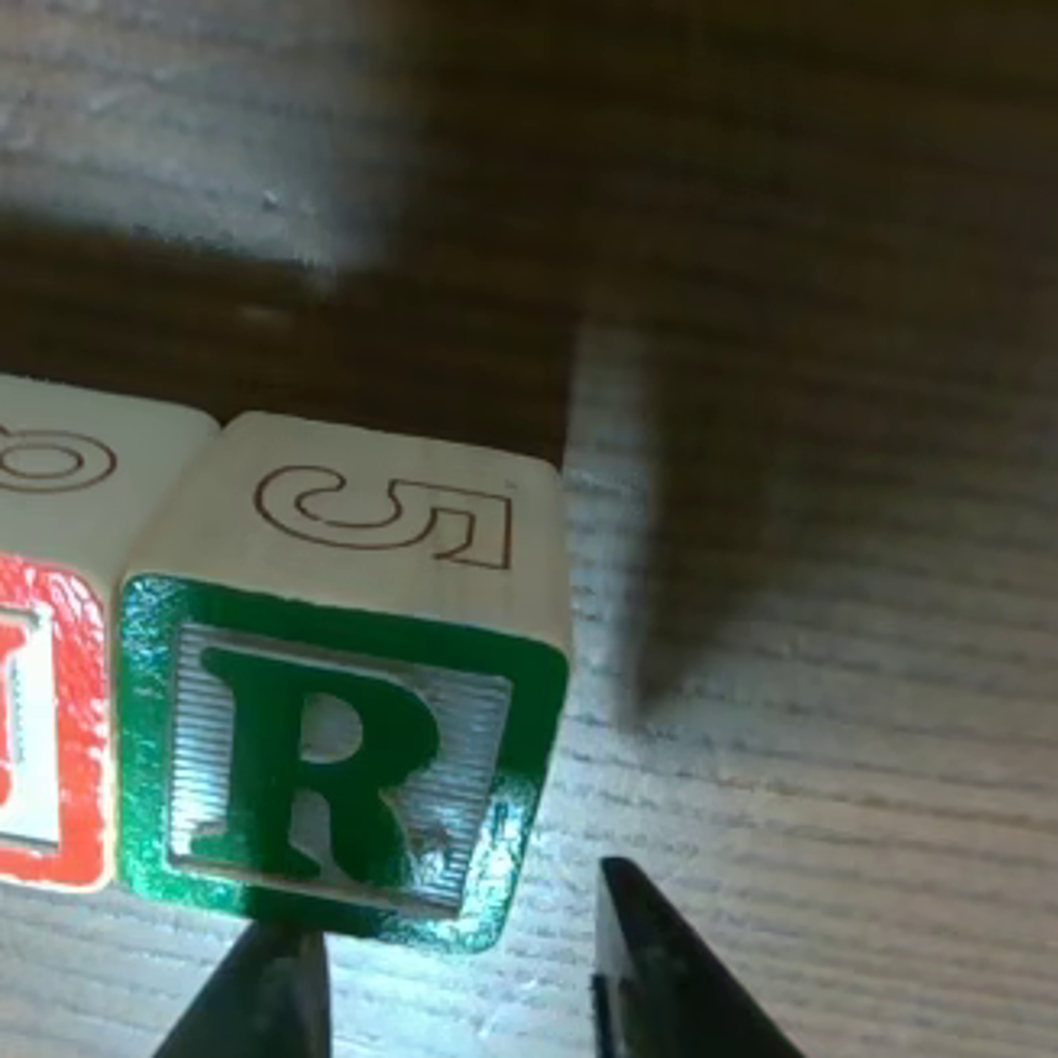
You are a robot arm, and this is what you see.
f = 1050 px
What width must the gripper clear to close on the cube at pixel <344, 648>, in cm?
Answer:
Approximately 2.9 cm.
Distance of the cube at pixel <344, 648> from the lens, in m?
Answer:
Approximately 0.069 m.
